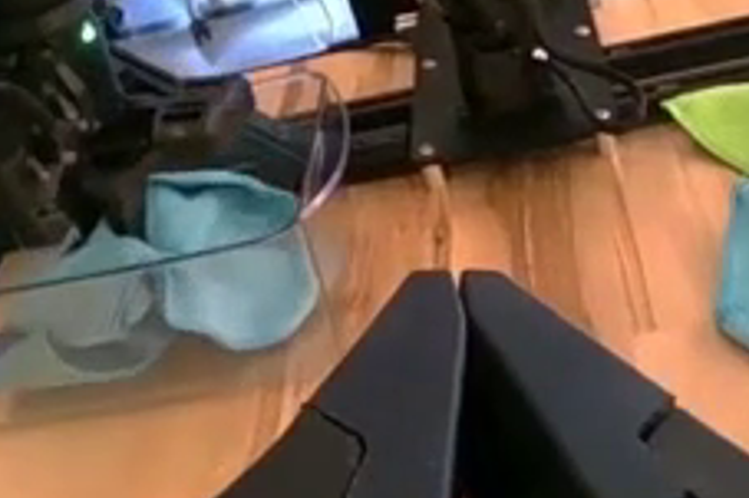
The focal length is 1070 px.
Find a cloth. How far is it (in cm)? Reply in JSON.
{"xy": [219, 278], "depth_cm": 53.9}
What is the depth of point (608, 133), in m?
0.654
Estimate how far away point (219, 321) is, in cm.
54.9
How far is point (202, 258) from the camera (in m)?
0.528
